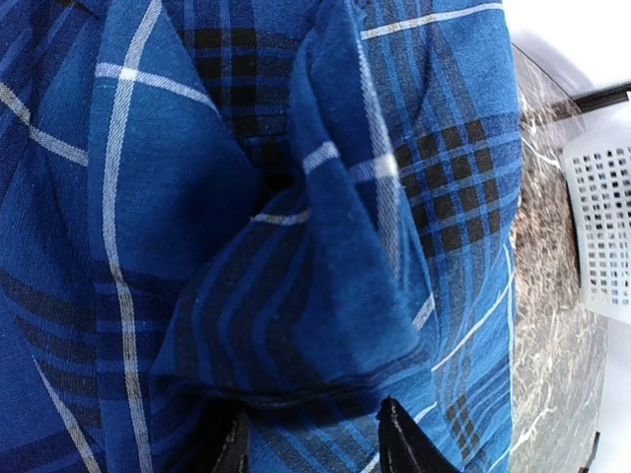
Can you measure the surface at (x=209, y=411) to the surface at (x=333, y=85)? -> 10.1 cm
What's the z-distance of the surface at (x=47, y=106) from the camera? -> 7.4 cm
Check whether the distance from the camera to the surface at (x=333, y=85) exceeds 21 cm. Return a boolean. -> False
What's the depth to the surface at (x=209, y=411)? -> 8.2 cm
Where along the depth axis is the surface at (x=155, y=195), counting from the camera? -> 8.4 cm
